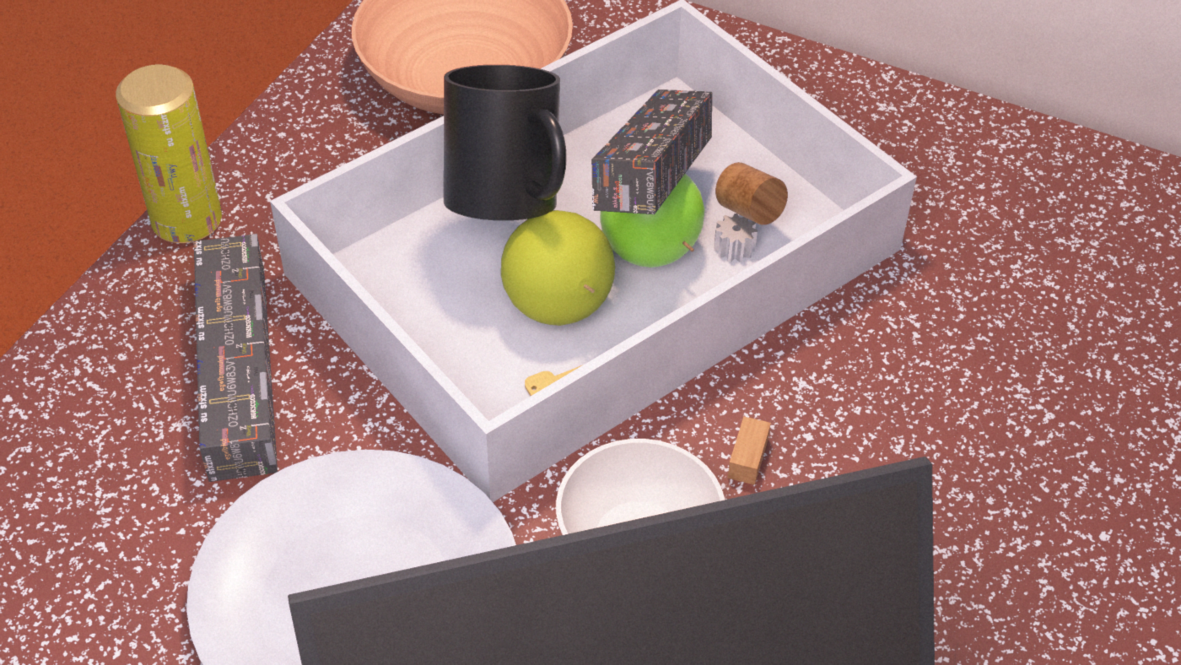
What is the Euclidean distance between the cylinder at (x=752, y=193) and the box at (x=651, y=152) (m)?
=> roughly 0.13 meters
What distance is there between the gear at (x=735, y=238) and the can at (x=169, y=153) (m)?
=> roughly 0.41 meters
From the camera's point of view, is the cylinder at (x=752, y=193) more than 0.6 meters away? Yes or no?
=> yes
Measure how far point (x=790, y=478) and point (x=693, y=328) are from each other. Measure in m.
=> roughly 0.12 meters
Let me check the distance from point (x=87, y=214) to point (x=213, y=424). Measure in m.
=> roughly 1.45 meters
Camera-to-gear at (x=735, y=238) range (m)?
=> roughly 1.18 meters
